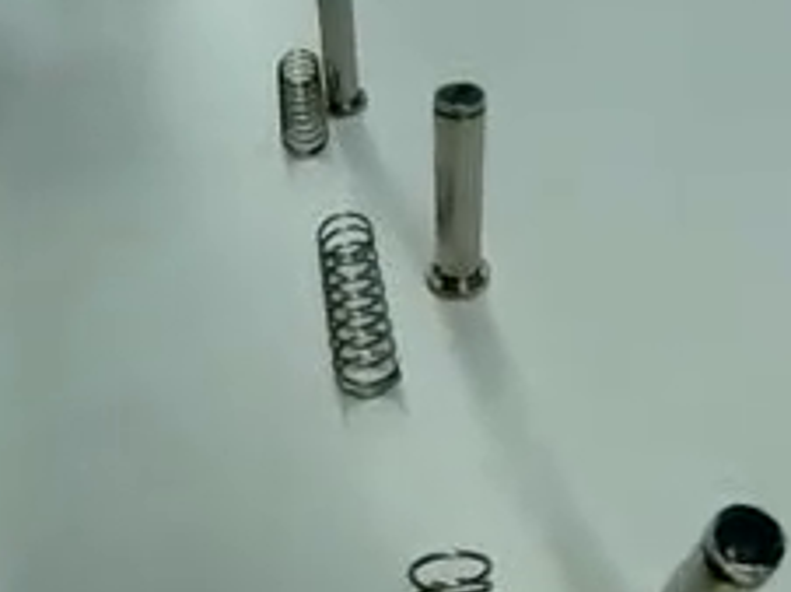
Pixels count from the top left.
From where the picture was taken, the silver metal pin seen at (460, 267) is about 19cm away.
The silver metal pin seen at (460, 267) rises 6cm from the work surface.
